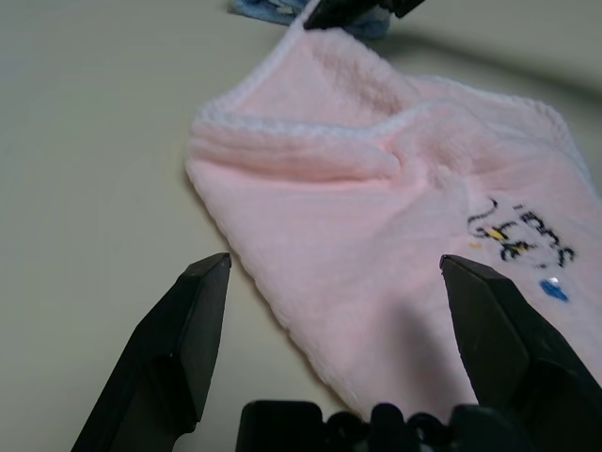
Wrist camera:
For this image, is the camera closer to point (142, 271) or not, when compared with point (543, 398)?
No.
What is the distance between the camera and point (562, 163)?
The depth is 20.8 cm.
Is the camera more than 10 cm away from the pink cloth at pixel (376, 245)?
Yes.
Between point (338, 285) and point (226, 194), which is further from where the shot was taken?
The more distant is point (226, 194).
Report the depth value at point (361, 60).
Looks like 26.5 cm.
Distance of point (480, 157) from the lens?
I'd estimate 20.6 cm.
